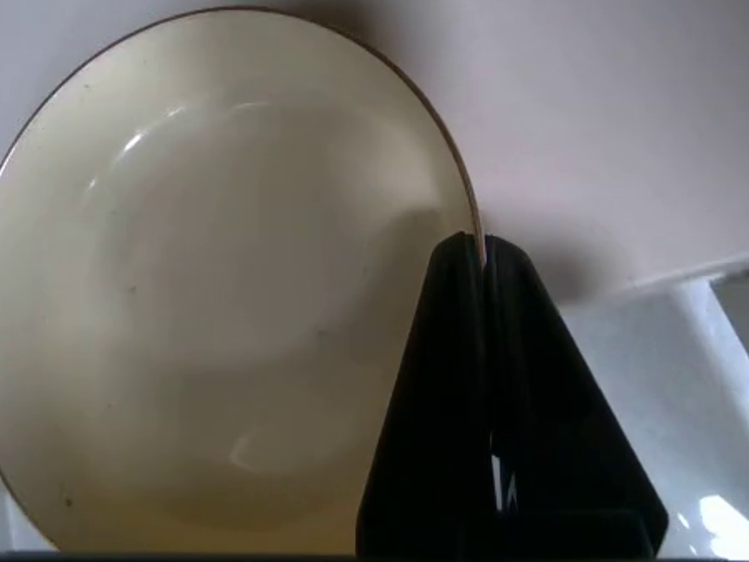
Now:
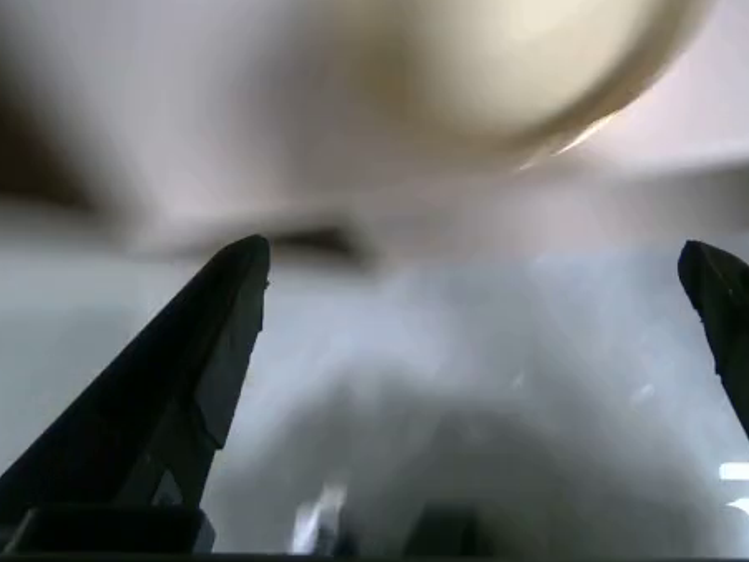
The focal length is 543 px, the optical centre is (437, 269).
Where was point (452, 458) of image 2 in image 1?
out of view
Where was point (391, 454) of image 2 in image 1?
out of view
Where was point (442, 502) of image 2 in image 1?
out of view
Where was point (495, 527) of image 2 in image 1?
out of view
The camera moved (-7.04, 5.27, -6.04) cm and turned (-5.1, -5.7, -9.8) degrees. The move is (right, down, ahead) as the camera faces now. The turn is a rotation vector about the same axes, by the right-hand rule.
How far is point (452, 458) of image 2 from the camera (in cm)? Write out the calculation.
Same point in image 1: out of view, so can't triangulate
Estimated depth ≈ 63.6 cm
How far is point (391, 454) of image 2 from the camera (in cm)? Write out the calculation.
Same point in image 1: out of view, so can't triangulate
Estimated depth ≈ 66.0 cm
